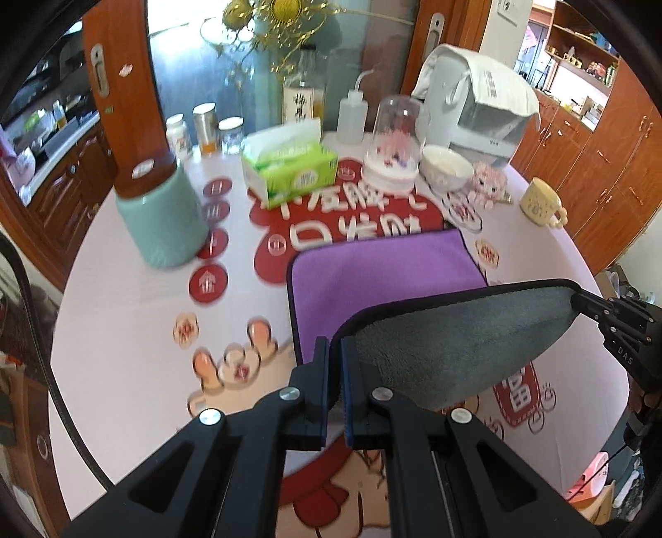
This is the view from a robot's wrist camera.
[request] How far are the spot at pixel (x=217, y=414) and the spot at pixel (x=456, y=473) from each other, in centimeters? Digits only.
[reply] 6.9
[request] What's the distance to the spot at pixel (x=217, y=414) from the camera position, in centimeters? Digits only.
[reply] 6.3
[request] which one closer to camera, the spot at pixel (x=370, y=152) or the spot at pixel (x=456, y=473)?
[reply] spot at pixel (x=456, y=473)
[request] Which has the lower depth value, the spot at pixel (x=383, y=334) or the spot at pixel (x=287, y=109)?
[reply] spot at pixel (x=383, y=334)
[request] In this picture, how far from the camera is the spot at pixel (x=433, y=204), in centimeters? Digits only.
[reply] 43.2
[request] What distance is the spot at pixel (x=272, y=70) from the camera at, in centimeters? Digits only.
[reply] 41.8
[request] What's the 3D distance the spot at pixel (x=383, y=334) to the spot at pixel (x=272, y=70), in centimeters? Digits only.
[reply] 59.8
